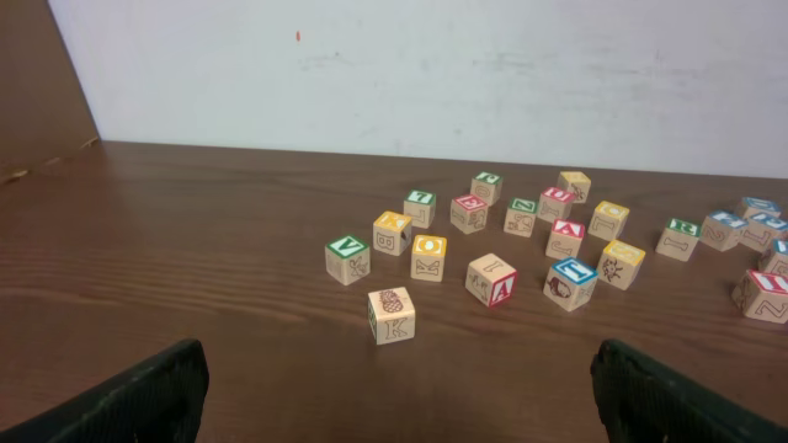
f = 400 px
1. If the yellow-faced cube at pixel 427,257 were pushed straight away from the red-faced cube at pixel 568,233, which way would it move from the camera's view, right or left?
Left.
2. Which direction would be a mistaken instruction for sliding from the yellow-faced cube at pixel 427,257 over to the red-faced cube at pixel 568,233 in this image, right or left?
Left.
